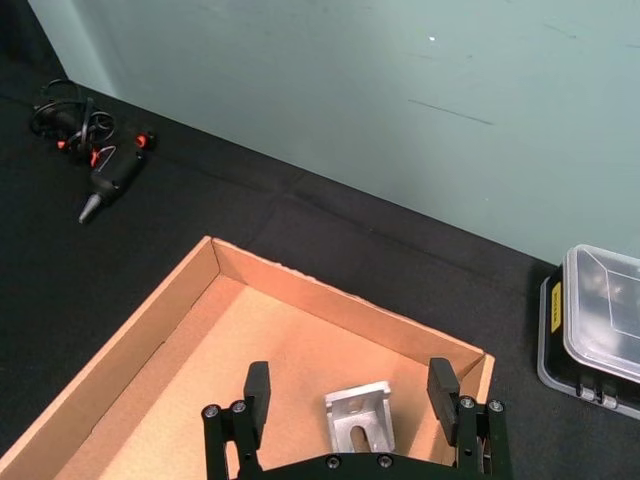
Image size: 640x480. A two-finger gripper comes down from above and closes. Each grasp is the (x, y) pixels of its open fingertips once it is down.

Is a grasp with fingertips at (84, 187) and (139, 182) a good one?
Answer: Yes

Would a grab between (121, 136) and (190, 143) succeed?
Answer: No

